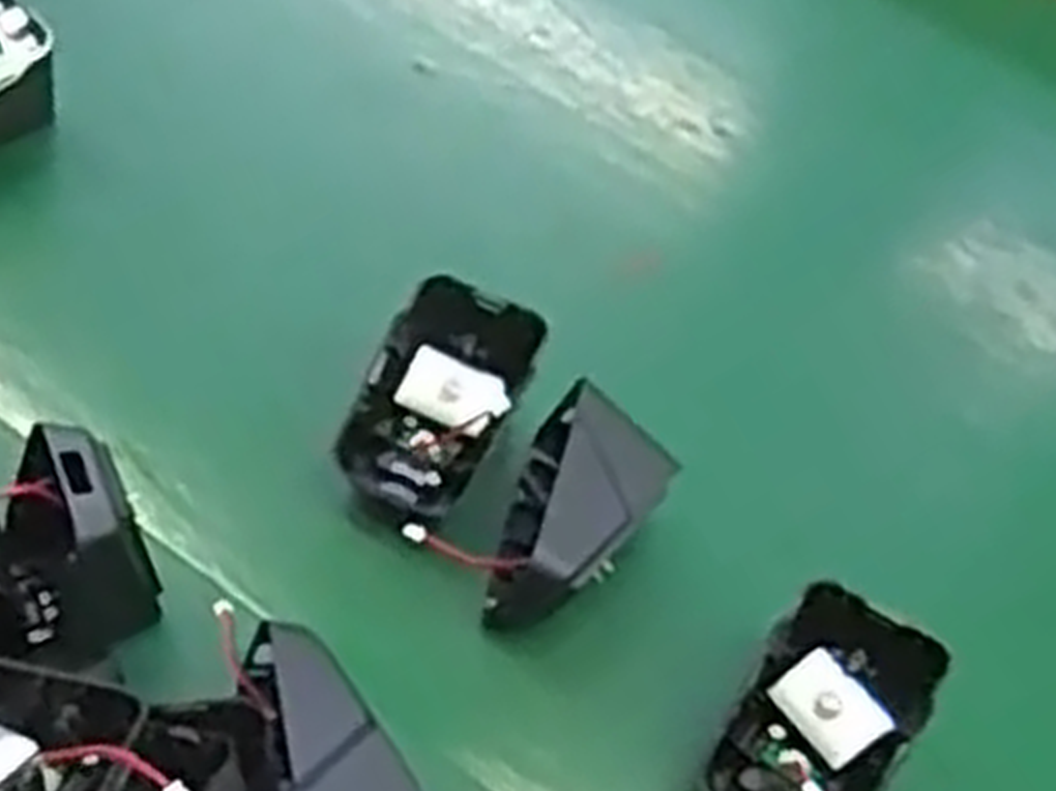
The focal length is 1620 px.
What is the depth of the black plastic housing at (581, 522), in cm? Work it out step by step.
Endpoints: (633, 419), (482, 624)
True span ≈ 7.4 cm
Span in the image = sqrt((633 - 482)^2 + (624 - 419)^2) = 255 px
Depth = focal length * true span / span in the image = 1620 * 7.4 / 255 = 47.0 cm
